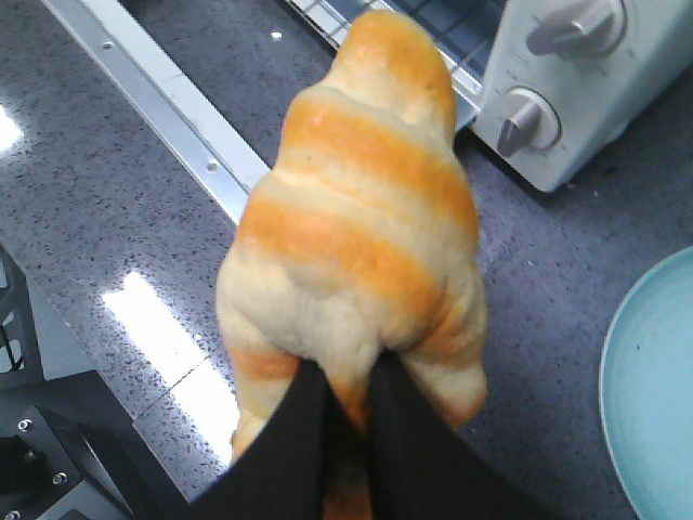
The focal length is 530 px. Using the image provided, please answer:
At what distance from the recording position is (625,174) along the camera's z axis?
0.364 meters

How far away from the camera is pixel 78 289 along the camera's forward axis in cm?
34.4

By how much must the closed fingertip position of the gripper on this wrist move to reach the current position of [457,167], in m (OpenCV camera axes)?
(0.026, -0.052, 0.014)

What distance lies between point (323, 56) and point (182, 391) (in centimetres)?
25.5

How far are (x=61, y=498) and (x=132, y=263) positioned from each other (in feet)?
0.786

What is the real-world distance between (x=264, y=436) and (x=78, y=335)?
30.0 cm

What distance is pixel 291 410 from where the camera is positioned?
8.9 centimetres

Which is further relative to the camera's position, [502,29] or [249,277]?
[502,29]

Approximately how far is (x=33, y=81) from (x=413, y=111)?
0.378 m

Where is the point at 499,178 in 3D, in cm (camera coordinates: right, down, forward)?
(10.2, -4.8, 36.5)

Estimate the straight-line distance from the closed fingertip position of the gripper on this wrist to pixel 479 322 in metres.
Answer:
0.033

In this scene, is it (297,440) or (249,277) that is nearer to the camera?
(297,440)

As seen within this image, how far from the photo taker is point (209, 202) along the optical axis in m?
0.361

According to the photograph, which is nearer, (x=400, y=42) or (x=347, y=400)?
(x=347, y=400)

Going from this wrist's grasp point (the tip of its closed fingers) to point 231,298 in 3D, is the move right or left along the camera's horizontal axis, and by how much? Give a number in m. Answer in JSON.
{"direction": "left", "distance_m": 0.026}

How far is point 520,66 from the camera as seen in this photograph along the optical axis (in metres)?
0.266

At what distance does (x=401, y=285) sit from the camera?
109 millimetres

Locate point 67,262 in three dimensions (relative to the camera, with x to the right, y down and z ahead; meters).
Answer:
(-0.186, 0.009, 0.350)

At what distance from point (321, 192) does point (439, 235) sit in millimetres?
28

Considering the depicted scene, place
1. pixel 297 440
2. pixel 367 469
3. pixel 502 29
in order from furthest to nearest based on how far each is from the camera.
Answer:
pixel 502 29, pixel 367 469, pixel 297 440

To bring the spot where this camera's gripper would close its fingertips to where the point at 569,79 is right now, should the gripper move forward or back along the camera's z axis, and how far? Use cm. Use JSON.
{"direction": "forward", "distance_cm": 12.8}

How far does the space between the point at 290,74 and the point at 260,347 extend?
321 mm

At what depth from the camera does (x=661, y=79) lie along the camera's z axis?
0.265m

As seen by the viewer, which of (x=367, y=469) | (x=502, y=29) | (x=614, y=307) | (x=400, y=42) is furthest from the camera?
(x=614, y=307)

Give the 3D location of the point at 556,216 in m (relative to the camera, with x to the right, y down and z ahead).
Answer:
(0.137, -0.022, 0.356)

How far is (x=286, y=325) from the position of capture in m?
0.108

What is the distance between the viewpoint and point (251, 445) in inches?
3.10
